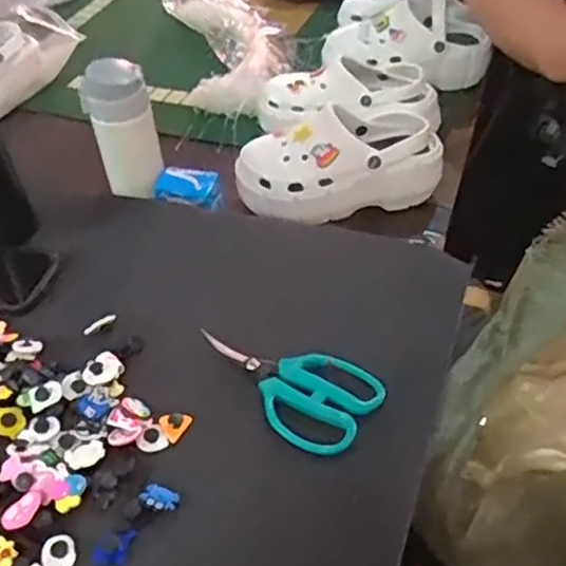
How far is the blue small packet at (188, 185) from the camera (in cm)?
76.4
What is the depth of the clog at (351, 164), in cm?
84.8
